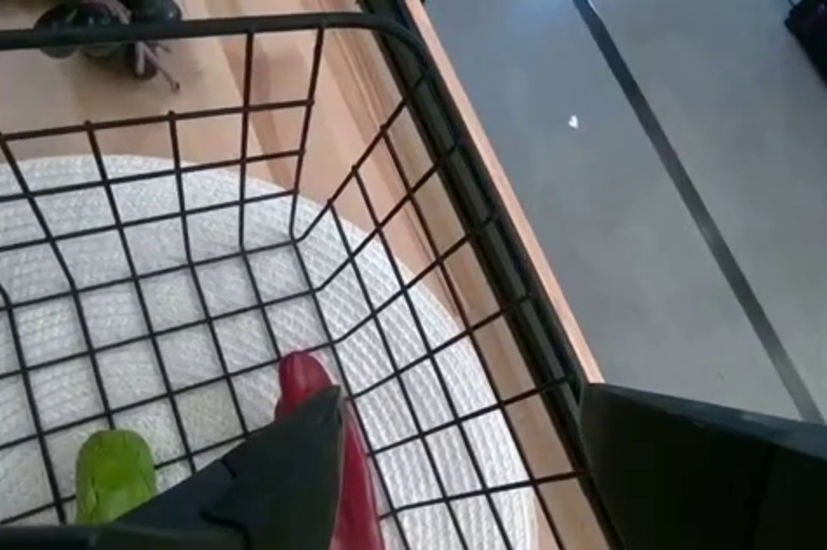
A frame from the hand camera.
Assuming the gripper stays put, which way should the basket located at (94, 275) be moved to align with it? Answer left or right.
Right
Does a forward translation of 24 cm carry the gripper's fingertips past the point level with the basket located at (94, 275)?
Yes
